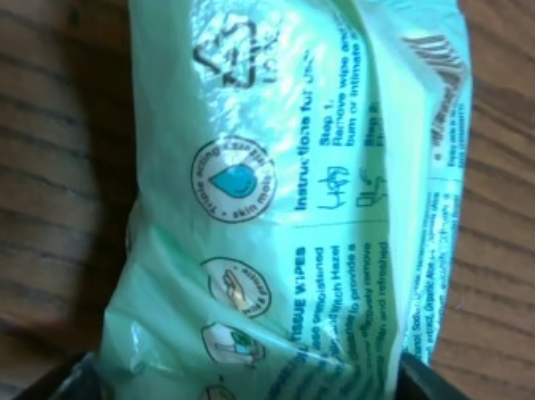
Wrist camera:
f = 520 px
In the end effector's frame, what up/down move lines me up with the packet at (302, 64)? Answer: up by 0.056m
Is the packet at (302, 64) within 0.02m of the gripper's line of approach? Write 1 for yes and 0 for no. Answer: 0
